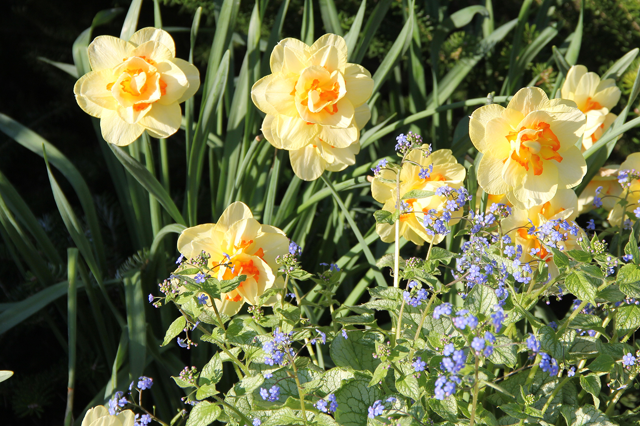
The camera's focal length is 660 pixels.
Operator: which of the long slender leaf seen at (78,235) and the small blue flower cluster seen at (449,371) does the camera see from farther away
Options: the small blue flower cluster | the long slender leaf
Robot: the long slender leaf
Operator: will need to grip the green strap-shaped leaf seen at (135,321), how wide is it
Robot: 1.3 cm.
